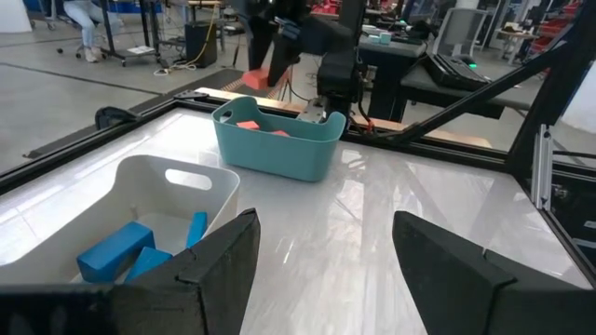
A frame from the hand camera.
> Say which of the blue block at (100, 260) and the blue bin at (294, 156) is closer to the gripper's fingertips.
blue block
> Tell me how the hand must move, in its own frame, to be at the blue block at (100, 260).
left by 19.6 cm, down by 11.7 cm, forward by 13.4 cm
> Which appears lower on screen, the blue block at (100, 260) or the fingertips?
the blue block at (100, 260)
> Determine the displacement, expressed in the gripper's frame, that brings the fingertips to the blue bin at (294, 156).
left by 2.1 cm, down by 8.2 cm, forward by 34.4 cm
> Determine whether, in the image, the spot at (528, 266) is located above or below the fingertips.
below
